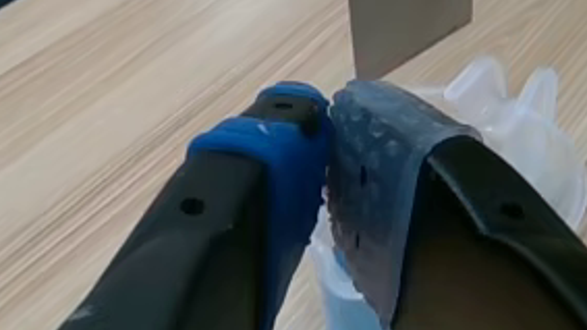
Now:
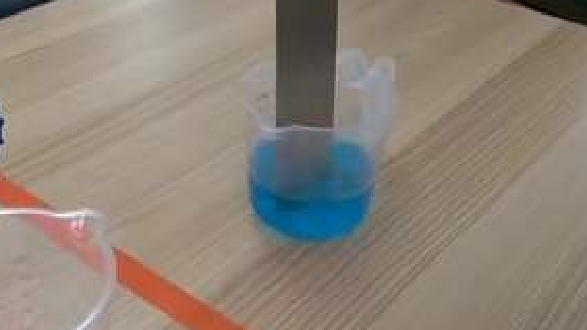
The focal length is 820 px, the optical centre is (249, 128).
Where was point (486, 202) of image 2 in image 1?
out of view
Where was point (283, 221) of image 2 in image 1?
out of view
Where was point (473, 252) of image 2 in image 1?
out of view
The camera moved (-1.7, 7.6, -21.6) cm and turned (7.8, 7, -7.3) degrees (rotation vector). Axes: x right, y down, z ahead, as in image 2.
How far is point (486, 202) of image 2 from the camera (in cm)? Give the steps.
In image 1: out of view, so can't triangulate
Depth ≈ 52.9 cm
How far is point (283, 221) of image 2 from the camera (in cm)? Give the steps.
In image 1: out of view, so can't triangulate
Depth ≈ 47.7 cm
